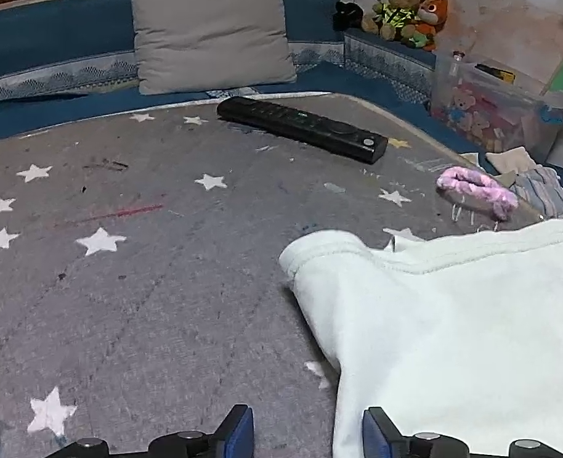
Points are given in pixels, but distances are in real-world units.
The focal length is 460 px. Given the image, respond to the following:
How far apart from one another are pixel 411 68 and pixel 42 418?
5.561 ft

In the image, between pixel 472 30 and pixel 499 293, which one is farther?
pixel 472 30

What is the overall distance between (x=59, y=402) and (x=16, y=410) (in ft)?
0.068

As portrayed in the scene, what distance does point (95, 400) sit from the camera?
0.172 meters

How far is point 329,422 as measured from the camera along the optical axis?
17.5 cm

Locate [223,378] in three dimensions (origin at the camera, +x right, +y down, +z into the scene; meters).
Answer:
(-0.026, 0.064, 0.190)

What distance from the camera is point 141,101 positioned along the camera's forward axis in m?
1.475

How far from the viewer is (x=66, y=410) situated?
16.5 centimetres

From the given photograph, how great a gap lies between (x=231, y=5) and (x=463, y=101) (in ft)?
2.987

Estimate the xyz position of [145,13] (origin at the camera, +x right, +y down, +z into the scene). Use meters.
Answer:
(-0.496, -0.800, 1.484)

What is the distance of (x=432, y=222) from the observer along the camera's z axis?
12.67 inches

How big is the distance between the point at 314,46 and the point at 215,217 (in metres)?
1.798

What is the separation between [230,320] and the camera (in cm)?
22.0

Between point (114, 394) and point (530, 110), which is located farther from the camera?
point (530, 110)

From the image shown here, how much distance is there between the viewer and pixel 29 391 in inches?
6.71

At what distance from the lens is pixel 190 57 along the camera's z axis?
5.101 ft

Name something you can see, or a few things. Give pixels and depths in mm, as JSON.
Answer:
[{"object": "mattress", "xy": [121, 267], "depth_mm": 245}, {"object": "black remote control", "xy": [302, 129], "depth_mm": 408}, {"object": "pale mint garment", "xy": [478, 341], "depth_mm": 191}, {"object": "plain beige pillow", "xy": [210, 33], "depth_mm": 1570}]

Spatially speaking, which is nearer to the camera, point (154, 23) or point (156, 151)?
point (156, 151)
